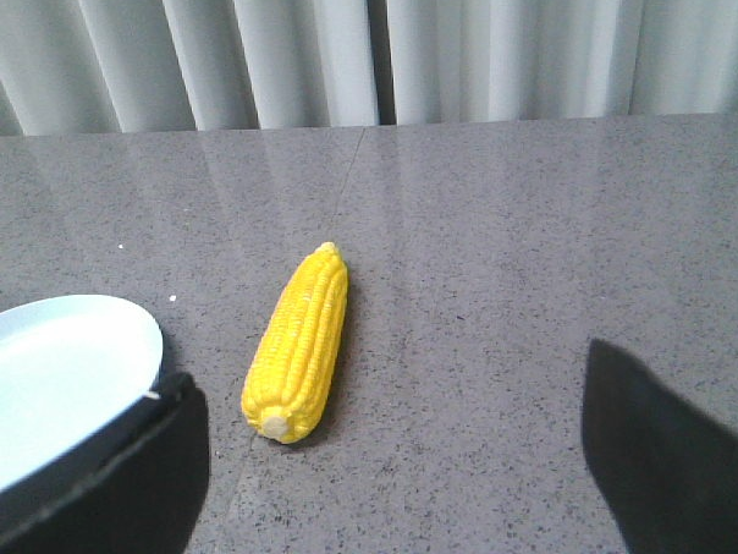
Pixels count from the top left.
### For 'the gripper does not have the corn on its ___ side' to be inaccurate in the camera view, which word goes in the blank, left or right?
left

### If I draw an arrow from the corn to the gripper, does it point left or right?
right

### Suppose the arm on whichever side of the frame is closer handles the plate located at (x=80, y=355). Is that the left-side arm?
yes

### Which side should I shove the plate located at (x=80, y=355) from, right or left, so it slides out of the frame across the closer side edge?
right

